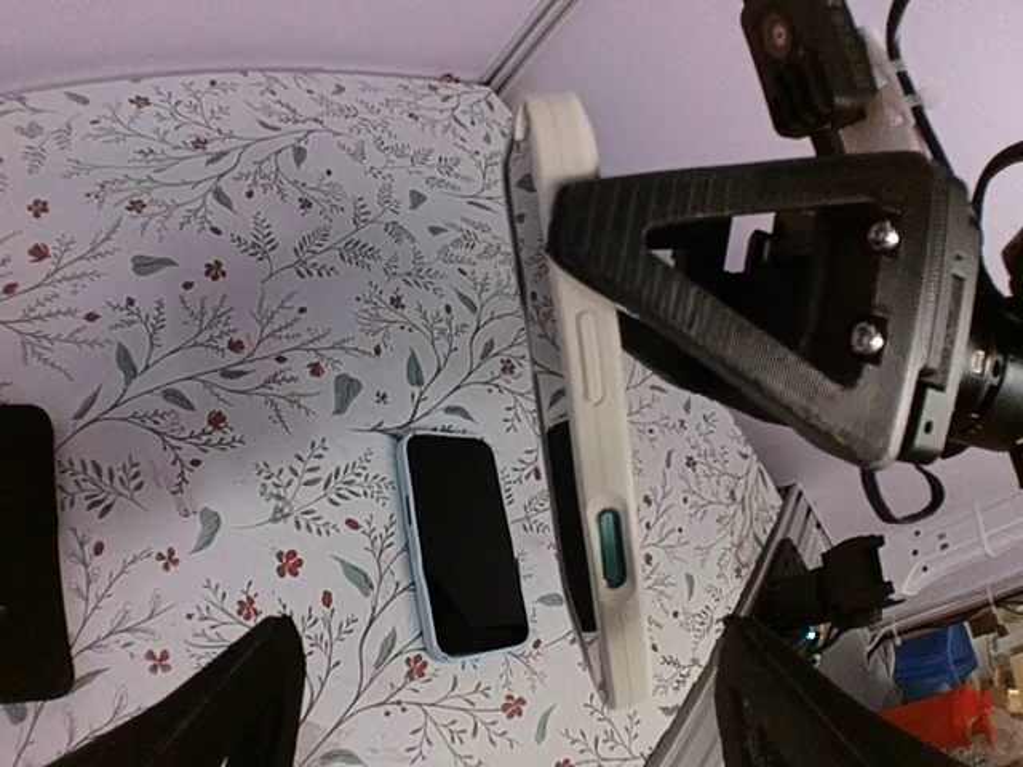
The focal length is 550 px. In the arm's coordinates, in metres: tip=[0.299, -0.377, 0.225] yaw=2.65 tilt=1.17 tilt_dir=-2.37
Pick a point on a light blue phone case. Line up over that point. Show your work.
Light blue phone case: pixel (432, 646)
Spot straight below the gripper: (262, 673)
Gap right in the image ≈ 0.095 m
Gap up in the image ≈ 0.030 m
Image right, in the arm's axes = (cos(yaw), sin(yaw)) = (cos(2.65), sin(2.65)) = (-0.882, 0.472)
Image up, in the arm's axes = (-sin(yaw), cos(yaw)) = (-0.472, -0.882)
Move = gap right * image right + gap up * image up = 0.095 * (-0.882, 0.472) + 0.030 * (-0.472, -0.882) = (-0.098, 0.018) m
New position = tip + move = (0.299, -0.377) + (-0.098, 0.018) = (0.201, -0.359) m
Distance to move = sqrt((-0.098)^2 + 0.018^2) = 0.100 m
Lined up already (within 0.02 m)? 0.100 >= 0.02, so no
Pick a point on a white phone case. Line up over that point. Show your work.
White phone case: pixel (552, 120)
Spot straight below the gripper: (262, 673)
Gap right in the image ≈ -0.026 m (measured parallel to the ground, though from here the point appears right of the landing spot)
Gap up in the image ≈ 0.085 m
Image right, in the arm's axes = (cos(yaw), sin(yaw)) = (cos(2.65), sin(2.65)) = (-0.882, 0.472)
Image up, in the arm's axes = (-sin(yaw), cos(yaw)) = (-0.472, -0.882)
Move = gap right * image right + gap up * image up = -0.026 * (-0.882, 0.472) + 0.085 * (-0.472, -0.882) = (-0.017, -0.087) m
New position = tip + move = (0.299, -0.377) + (-0.017, -0.087) = (0.282, -0.464) m
Distance to move = sqrt((-0.017)^2 + (-0.087)^2) = 0.089 m
Lined up already (within 0.02 m)? 0.089 >= 0.02, so no
